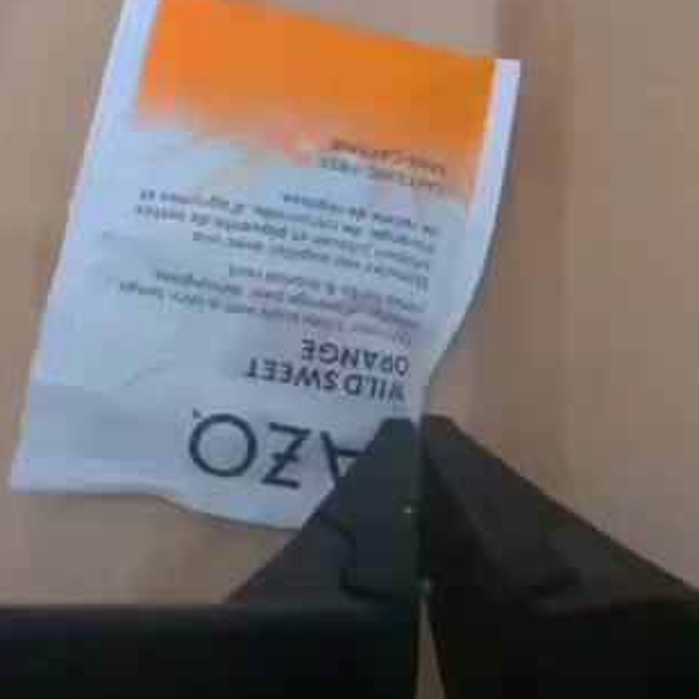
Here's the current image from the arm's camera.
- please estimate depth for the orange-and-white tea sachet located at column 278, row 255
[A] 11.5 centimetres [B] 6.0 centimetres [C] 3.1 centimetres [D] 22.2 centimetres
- [A]
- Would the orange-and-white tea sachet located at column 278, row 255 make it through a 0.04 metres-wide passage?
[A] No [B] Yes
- [A]
